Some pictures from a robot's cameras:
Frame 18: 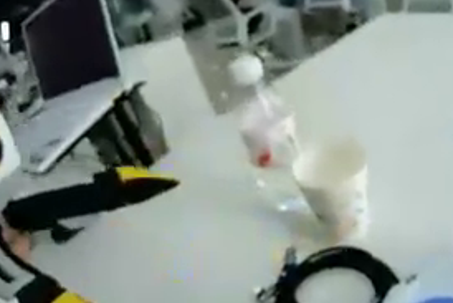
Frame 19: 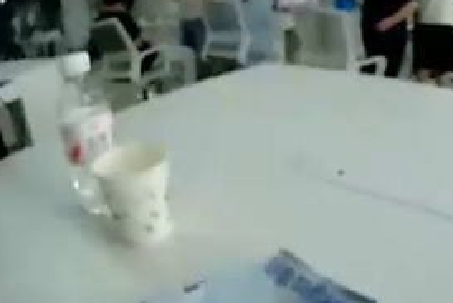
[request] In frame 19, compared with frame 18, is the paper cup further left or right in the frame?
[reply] left
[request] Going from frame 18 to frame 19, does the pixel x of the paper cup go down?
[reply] yes
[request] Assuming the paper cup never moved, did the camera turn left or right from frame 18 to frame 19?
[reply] right
